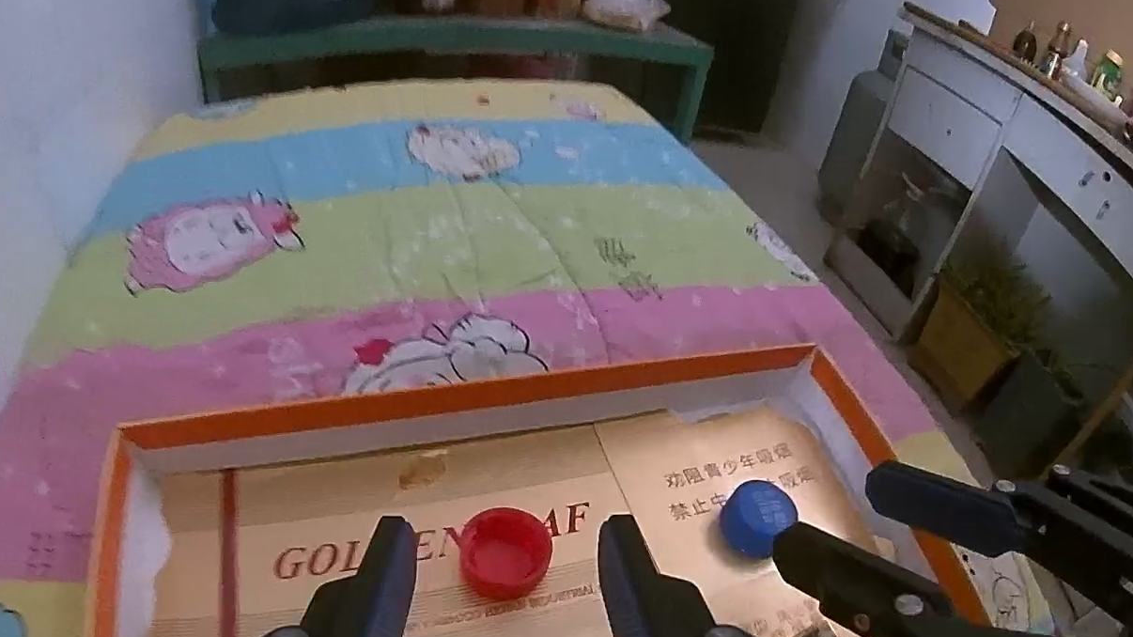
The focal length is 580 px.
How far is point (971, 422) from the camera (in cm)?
100.5
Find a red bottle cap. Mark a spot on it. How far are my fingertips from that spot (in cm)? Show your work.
Where the fingertips would meet: at (509, 533), depth: about 13.1 cm
Red bottle cap: at (504, 546), depth: about 19.0 cm
Ahead = object depth - fingertip depth = 19.0 - 13.1 = 5.9 cm
Right of the fingertips: about -0.2 cm
Down from the fingertips: about 2.1 cm
Total distance = sqrt(ahead^2 + right^2 + down^2) = sqrt(5.9^2 + (-0.2)^2 + 2.1^2) = 6.3 cm
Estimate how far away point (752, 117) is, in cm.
193.5
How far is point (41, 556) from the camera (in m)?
0.163
